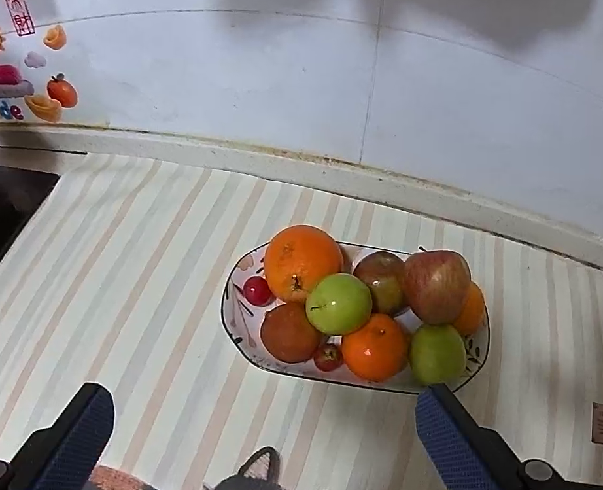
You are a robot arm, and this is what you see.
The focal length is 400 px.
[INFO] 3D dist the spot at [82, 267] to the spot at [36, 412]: 18.7 centimeters.
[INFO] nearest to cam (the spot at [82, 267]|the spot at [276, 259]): The spot at [276, 259].
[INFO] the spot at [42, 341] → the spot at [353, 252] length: 36.4 centimeters.
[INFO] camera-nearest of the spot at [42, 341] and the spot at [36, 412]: The spot at [36, 412].
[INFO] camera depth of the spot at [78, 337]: 38.0 centimeters.
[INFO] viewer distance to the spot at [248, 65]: 41.5 centimeters.
